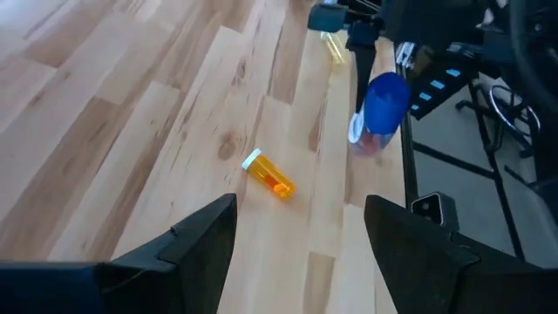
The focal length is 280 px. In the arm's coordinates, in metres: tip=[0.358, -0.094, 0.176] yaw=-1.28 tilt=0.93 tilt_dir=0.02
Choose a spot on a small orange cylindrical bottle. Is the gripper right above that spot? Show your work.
Small orange cylindrical bottle: pixel (258, 166)
Going straight down, the gripper lands at: (223, 278)
Error right in the picture ≈ 0.025 m
Error up in the picture ≈ 0.117 m
Picture right, in the arm's axes = (cos(yaw), sin(yaw)) = (cos(-1.28), sin(-1.28)) = (0.287, -0.958)
Picture up, in the arm's axes = (-sin(yaw), cos(yaw)) = (0.958, 0.287)
Move = error right × picture right + error up × picture up = 0.025 × (0.287, -0.958) + 0.117 × (0.958, 0.287) = (0.119, 0.010) m
Target = tip + move = (0.358, -0.094) + (0.119, 0.010) = (0.477, -0.084) m
Distance to move = √(0.119² + 0.010²) = 0.119 m
Lined up (within 0.02 m)? 0.119 ≥ 0.02, so no
